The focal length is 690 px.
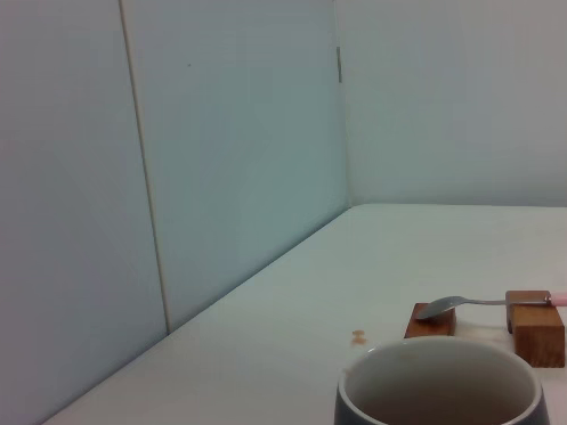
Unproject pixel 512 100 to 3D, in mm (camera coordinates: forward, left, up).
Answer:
(775, -252, 124)

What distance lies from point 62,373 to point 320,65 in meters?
0.463

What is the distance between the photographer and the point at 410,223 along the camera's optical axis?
79.0 cm

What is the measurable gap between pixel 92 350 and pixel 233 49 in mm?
295

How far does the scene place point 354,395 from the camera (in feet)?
0.946

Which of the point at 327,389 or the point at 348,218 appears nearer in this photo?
the point at 327,389

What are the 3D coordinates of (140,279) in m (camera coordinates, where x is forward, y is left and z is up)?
(0.533, 0.110, -0.052)

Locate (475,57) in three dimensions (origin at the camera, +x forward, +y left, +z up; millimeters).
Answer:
(776, -212, 172)

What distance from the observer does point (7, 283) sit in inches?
16.64

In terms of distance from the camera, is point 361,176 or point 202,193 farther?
point 361,176

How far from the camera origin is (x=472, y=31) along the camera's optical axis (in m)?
0.768

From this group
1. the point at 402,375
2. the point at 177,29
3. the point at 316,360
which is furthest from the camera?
the point at 177,29

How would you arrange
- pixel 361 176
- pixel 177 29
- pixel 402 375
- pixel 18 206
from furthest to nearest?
pixel 361 176 > pixel 177 29 > pixel 18 206 > pixel 402 375

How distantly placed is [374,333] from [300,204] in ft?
0.864

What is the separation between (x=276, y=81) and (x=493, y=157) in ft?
0.905

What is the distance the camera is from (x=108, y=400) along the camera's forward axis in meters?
0.474

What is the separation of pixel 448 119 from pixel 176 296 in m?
0.407

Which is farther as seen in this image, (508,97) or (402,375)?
(508,97)

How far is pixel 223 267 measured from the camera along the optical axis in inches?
25.01

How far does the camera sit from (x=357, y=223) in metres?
0.814

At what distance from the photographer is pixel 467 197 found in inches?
32.69

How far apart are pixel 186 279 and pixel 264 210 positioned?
13.9 cm

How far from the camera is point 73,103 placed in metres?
0.461
